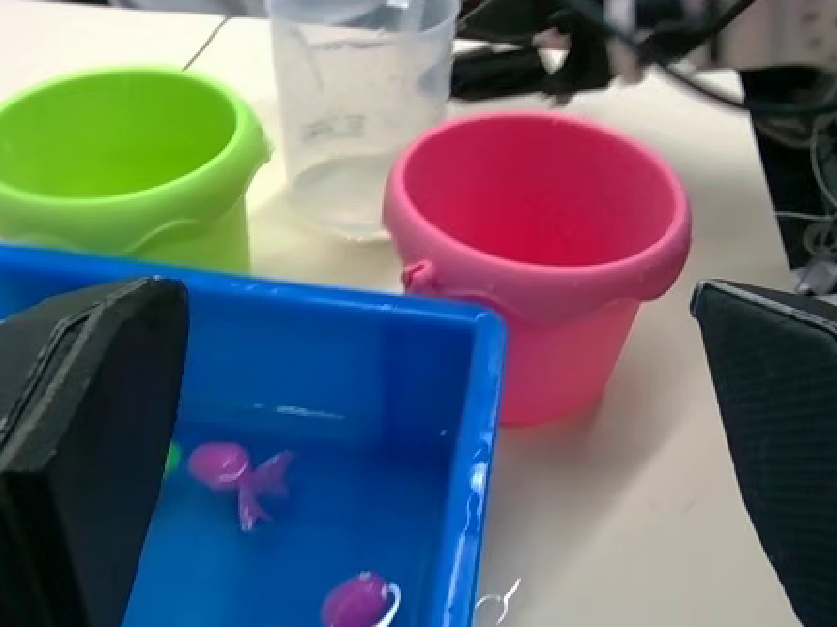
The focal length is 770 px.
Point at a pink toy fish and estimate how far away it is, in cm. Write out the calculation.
Location: (217, 465)
Opposite edges: (199, 481), (285, 494)
Size in pixels = √((285 − 199)² + (494 − 481)²) = 87 px
Real size ≈ 3.2 cm
Depth = focal length × real size ÷ size in pixels = 770 × 3.2 ÷ 87 = 28.3 cm
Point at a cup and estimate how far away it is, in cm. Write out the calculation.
Location: (338, 140)
Opposite edges: (279, 102), (446, 102)
Size in pixels = 446 − 279 = 167 px
Real size ≈ 8.7 cm
Depth = focal length × real size ÷ size in pixels = 770 × 8.7 ÷ 167 = 40.1 cm
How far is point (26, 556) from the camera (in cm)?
6.0
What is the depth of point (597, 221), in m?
0.327
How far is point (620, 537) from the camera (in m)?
0.290
